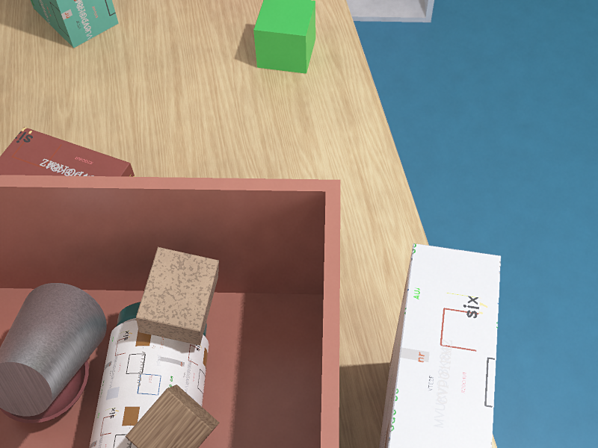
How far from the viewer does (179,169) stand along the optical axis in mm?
805

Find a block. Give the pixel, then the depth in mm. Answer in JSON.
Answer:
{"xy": [173, 422], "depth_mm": 519}

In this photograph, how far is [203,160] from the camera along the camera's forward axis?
81.1cm

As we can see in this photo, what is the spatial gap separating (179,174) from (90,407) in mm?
264

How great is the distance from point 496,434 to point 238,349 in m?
0.842

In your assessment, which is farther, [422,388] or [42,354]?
[42,354]

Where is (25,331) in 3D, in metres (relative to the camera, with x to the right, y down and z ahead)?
(-0.211, 0.083, 0.580)

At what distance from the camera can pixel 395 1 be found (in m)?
2.001

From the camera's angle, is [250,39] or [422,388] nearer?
[422,388]

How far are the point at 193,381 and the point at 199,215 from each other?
0.439 ft

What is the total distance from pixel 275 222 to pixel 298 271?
8.1 centimetres

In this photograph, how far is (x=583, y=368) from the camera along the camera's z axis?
4.696ft

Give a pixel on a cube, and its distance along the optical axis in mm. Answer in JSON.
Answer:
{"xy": [285, 35], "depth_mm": 836}

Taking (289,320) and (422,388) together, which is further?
(289,320)

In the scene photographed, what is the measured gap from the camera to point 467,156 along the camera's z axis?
172.3 centimetres

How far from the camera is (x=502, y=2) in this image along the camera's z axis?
2.010 m

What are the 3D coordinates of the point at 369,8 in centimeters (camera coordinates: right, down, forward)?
(18.7, -57.2, 198.7)

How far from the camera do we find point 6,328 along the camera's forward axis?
70.2cm

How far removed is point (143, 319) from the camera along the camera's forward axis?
0.573 m
